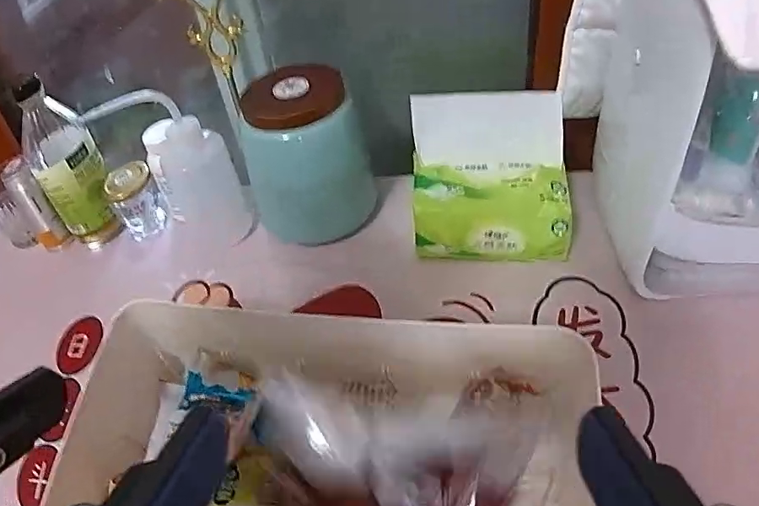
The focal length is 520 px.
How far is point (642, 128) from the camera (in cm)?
31.7
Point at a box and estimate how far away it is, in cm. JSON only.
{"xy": [111, 422], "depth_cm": 29.7}
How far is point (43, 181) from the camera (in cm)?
41.0
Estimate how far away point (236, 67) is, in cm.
45.0
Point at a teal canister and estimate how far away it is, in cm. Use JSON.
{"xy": [313, 183], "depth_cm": 40.6}
